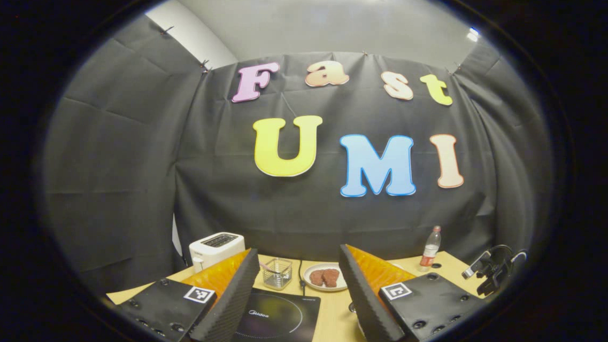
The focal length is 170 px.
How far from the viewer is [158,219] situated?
2.072 ft

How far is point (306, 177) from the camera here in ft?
2.583

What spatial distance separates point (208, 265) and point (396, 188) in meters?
0.841

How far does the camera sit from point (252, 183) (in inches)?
32.12

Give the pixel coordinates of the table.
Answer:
[333,333]

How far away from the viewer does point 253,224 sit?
78.5 centimetres

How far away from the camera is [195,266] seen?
1.340 ft

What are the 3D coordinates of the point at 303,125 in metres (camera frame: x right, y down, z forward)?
(-0.001, -0.257, 0.831)

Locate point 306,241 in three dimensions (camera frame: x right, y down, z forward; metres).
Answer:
(0.014, 0.376, 0.739)

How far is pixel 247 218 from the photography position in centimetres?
79.4

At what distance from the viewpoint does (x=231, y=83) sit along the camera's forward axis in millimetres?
955

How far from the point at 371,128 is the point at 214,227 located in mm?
1032

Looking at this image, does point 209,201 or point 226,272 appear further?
point 209,201

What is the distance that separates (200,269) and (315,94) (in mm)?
1043

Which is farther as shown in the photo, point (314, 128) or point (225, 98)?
point (225, 98)

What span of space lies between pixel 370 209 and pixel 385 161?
0.861ft

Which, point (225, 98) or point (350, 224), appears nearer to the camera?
point (350, 224)

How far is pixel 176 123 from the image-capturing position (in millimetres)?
824
